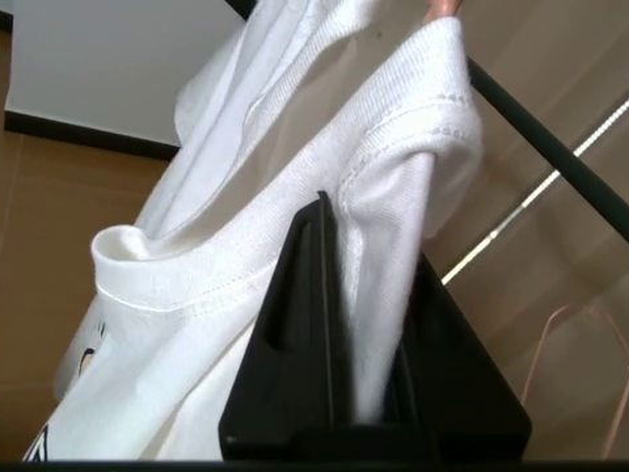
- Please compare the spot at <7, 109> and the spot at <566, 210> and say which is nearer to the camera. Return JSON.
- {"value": "spot at <566, 210>"}
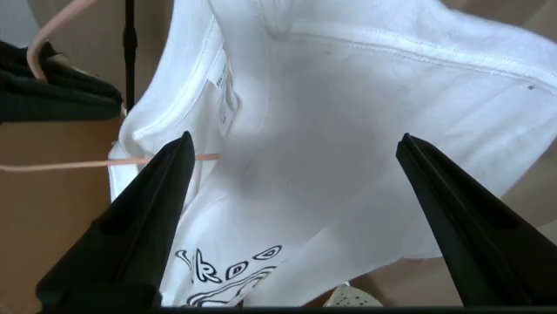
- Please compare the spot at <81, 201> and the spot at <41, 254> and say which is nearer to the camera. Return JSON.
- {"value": "spot at <41, 254>"}
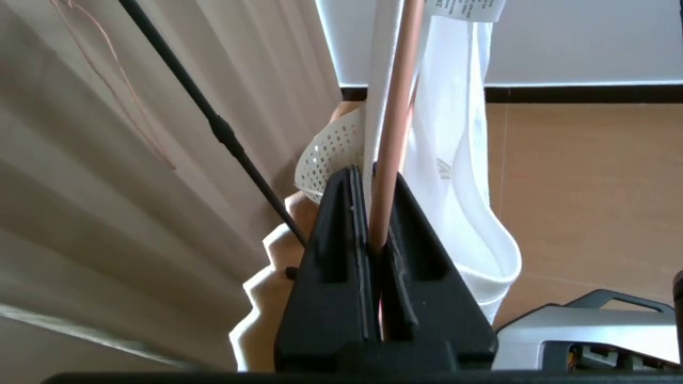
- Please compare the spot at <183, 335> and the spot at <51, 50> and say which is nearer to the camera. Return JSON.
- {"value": "spot at <51, 50>"}
